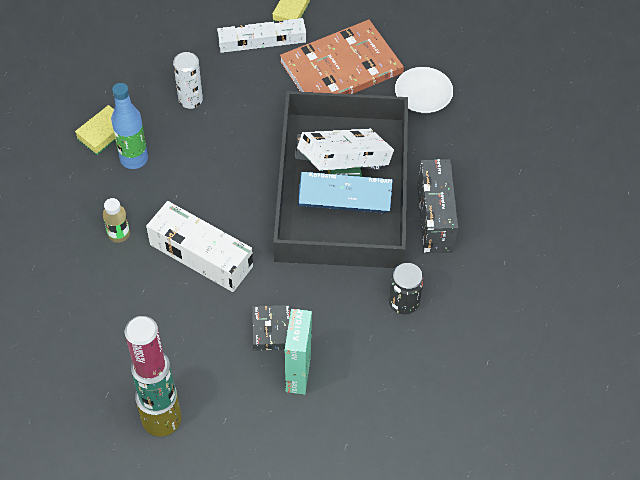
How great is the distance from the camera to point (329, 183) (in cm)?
237.7

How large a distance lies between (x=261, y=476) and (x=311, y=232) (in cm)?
53.0

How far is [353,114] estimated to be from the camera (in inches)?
102.22

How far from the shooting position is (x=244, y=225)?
8.070ft

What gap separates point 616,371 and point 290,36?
3.389 feet

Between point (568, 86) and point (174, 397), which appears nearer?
point (174, 397)

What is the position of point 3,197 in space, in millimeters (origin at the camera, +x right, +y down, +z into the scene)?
(-658, -88, 2487)

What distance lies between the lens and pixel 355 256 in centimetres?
238.0

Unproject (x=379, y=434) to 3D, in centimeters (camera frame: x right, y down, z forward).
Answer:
(11.1, 36.1, 222.3)

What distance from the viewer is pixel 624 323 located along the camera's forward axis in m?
2.35

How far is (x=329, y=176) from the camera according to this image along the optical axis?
2.38 meters

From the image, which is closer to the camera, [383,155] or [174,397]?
[174,397]

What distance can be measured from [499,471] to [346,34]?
106.3 centimetres

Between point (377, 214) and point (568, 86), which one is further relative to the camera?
point (568, 86)

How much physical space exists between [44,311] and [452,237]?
818mm

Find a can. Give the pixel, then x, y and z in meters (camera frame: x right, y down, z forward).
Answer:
(188, 80), at (-0.278, -0.337, 2.530)

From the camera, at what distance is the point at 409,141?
8.459ft

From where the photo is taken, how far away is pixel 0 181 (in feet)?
8.23
